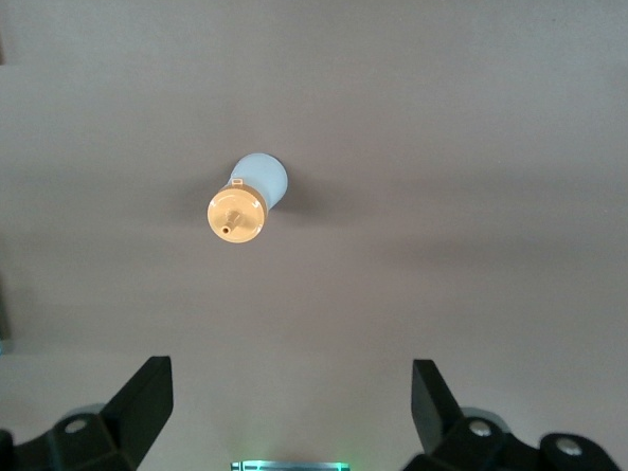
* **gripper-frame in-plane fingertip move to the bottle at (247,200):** 5.6 cm to the left, 5.2 cm up
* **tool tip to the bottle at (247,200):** 23.0 cm
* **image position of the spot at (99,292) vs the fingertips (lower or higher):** higher
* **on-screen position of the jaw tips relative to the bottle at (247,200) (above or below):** below
